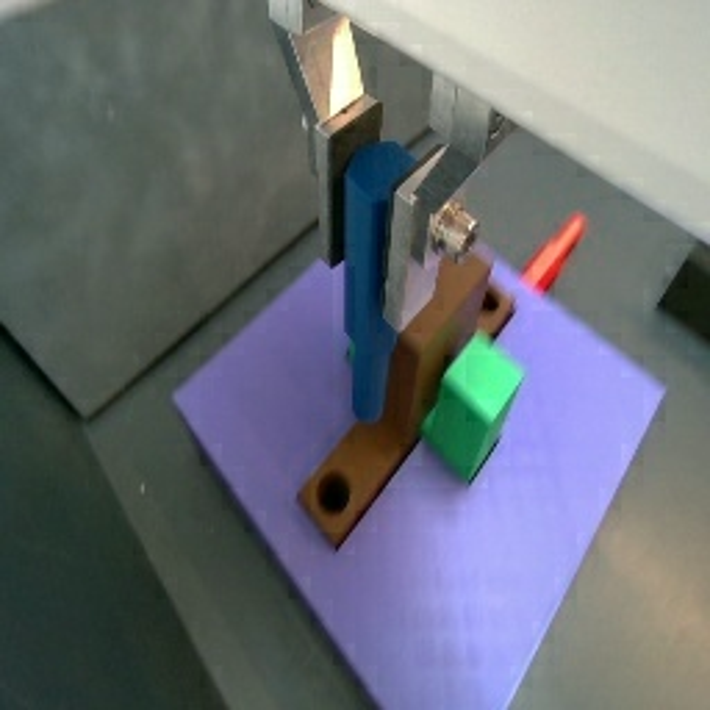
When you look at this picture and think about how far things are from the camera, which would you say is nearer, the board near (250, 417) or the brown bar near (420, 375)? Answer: Of the board near (250, 417) and the brown bar near (420, 375), the shallower in depth is the brown bar.
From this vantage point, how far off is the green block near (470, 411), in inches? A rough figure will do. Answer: The distance from the camera to the green block near (470, 411) is 9 inches.
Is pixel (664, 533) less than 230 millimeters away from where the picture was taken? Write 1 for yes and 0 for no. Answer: 0
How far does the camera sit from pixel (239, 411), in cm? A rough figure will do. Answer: Measured from the camera, pixel (239, 411) is 28 centimeters away.
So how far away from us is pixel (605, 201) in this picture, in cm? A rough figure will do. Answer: The distance from the camera to pixel (605, 201) is 45 centimeters.
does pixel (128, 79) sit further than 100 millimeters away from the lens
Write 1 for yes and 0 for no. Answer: 1
